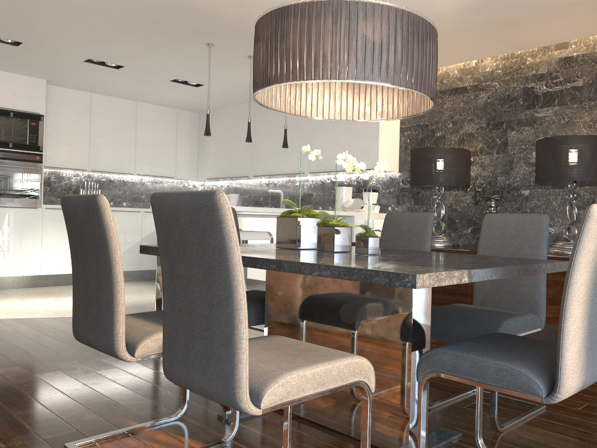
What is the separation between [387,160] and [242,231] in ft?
7.55

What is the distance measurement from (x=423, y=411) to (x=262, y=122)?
19.6 feet

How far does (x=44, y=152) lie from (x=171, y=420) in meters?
5.66

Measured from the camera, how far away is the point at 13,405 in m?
2.70

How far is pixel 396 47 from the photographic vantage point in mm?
2015

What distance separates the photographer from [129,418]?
2.51m

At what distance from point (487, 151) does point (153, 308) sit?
3.62 m

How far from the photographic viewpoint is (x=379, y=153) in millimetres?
5800

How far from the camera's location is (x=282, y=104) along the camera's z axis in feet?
8.18

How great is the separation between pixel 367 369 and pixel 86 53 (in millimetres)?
5144

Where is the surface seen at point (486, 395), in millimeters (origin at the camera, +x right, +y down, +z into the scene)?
(987, 905, 2762)

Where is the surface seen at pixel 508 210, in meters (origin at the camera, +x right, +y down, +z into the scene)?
(2.00, -0.13, 5.00)

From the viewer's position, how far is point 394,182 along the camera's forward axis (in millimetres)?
6034

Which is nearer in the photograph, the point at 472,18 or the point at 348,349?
the point at 348,349

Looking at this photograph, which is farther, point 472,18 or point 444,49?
point 444,49

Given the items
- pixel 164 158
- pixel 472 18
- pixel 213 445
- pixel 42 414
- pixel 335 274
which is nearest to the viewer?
pixel 335 274

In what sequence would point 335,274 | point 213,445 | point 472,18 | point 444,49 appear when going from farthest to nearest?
point 444,49
point 472,18
point 213,445
point 335,274

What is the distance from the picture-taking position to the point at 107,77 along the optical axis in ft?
21.8

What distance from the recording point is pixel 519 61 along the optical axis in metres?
4.93

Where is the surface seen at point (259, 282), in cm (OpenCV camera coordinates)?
(-48, 72, 682)

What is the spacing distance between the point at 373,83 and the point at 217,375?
117 cm

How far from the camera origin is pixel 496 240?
9.03 ft
